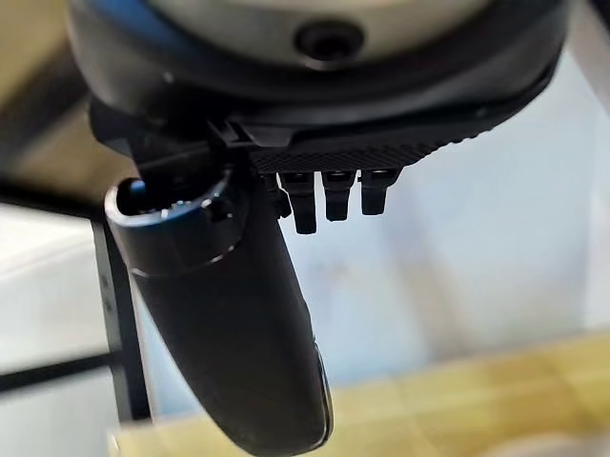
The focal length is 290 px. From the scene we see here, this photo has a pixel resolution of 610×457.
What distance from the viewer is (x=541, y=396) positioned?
0.521 ft

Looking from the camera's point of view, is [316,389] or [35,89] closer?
[316,389]

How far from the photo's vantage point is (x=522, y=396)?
162 millimetres

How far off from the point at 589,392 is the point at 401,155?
0.187 m

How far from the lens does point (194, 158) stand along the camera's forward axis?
0.185 feet

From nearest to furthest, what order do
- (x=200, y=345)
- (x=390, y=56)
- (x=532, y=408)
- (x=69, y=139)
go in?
(x=390, y=56) → (x=200, y=345) → (x=532, y=408) → (x=69, y=139)

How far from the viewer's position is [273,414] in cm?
8.2

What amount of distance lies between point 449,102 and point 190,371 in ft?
0.262

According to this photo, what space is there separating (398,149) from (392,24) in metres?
0.028

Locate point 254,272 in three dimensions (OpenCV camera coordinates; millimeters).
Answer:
(-11, 8, 62)

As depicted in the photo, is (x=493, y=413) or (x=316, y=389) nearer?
(x=316, y=389)

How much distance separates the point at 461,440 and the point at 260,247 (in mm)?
186

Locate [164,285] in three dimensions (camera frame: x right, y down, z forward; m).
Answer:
(-0.029, 0.010, 0.060)

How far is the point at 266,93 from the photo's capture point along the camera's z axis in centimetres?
4.7

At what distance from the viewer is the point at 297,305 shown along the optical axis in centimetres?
7.1

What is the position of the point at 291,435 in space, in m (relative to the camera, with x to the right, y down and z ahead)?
(-0.004, 0.060, 0.087)

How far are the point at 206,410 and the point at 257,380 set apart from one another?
0.018 m

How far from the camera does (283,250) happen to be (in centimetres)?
6.8

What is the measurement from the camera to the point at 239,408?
0.257 ft

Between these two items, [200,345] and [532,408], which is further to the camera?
[532,408]

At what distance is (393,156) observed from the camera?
69 mm

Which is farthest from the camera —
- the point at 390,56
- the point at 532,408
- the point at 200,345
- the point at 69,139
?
the point at 69,139

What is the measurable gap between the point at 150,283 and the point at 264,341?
29 millimetres
